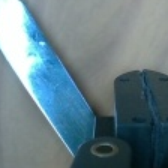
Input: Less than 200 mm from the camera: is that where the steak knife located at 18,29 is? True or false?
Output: True.
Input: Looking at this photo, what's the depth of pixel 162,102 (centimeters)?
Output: 8.4 cm.
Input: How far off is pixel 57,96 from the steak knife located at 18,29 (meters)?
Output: 0.026 m.
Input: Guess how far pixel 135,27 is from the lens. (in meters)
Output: 0.109 m.
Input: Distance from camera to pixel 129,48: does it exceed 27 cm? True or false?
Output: False.
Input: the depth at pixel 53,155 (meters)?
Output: 0.113 m.
